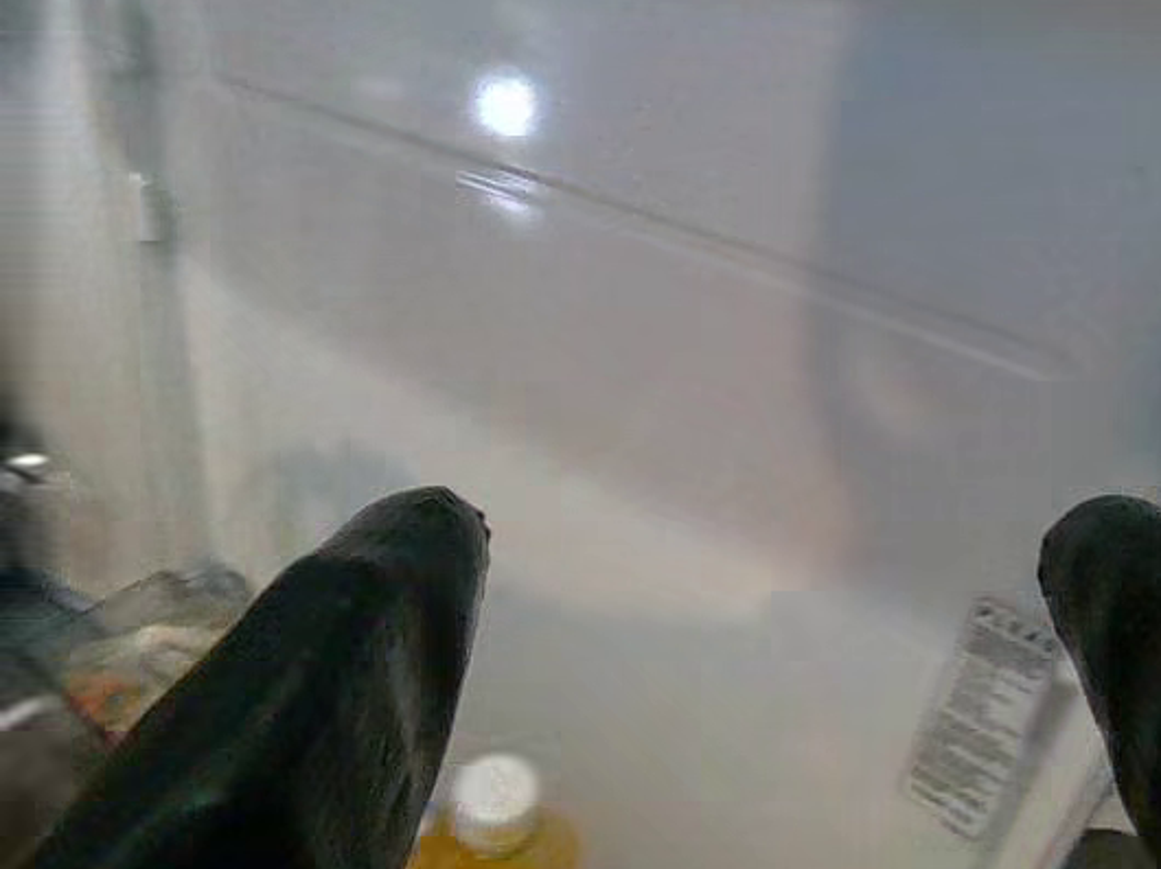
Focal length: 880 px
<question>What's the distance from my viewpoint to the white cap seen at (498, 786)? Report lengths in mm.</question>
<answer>298 mm</answer>
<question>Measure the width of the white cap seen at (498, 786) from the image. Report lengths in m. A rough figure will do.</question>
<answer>0.03 m</answer>
